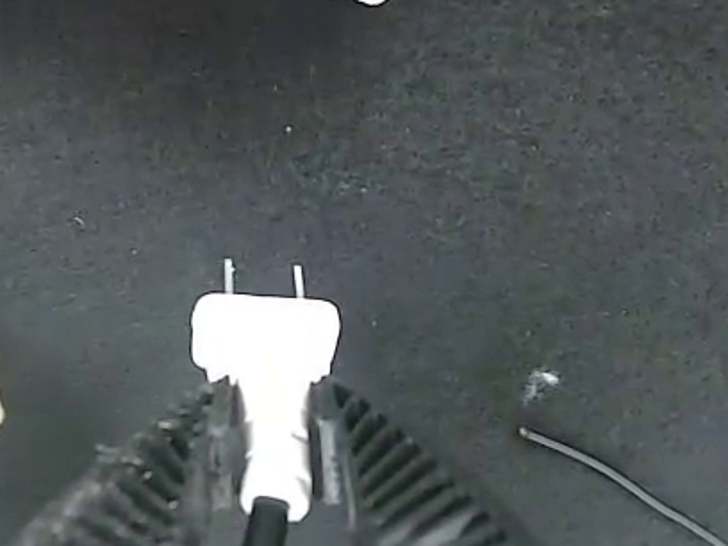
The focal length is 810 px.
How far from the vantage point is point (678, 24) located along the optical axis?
0.219 metres

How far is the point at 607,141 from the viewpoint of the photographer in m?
0.227

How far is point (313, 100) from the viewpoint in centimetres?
20.5

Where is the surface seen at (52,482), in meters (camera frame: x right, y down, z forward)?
(-0.090, 0.061, 0.230)

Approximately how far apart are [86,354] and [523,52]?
0.141 m

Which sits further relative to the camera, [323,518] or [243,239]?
[323,518]

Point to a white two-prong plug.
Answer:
[264, 336]

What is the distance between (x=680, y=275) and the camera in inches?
9.83

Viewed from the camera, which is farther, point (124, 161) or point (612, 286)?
point (612, 286)

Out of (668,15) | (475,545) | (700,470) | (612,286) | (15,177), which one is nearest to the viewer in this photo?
(475,545)

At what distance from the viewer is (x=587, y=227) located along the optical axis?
0.776ft

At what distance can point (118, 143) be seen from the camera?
0.651 ft

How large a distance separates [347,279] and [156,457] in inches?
4.90

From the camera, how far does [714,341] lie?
262mm

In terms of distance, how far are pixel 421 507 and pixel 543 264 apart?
0.491 ft

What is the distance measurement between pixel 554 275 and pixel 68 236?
13.6cm

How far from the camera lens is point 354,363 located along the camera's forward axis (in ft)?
0.776

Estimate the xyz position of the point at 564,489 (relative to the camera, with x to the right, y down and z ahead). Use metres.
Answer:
(0.067, 0.073, 0.273)
